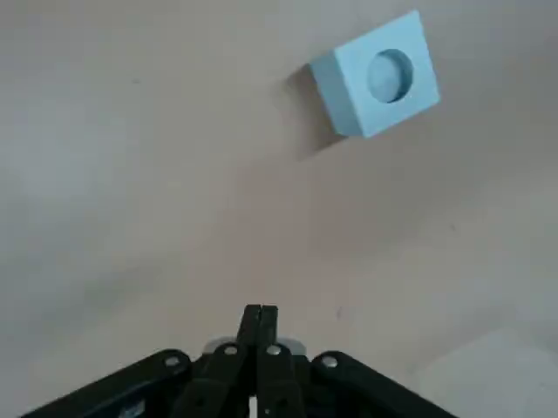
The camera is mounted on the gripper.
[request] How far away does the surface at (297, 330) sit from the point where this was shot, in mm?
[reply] 488 millimetres
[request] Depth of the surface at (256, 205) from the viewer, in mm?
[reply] 422 millimetres
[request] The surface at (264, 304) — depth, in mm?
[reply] 465 millimetres
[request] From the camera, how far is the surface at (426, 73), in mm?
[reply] 330 millimetres
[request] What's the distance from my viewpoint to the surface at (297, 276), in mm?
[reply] 462 millimetres
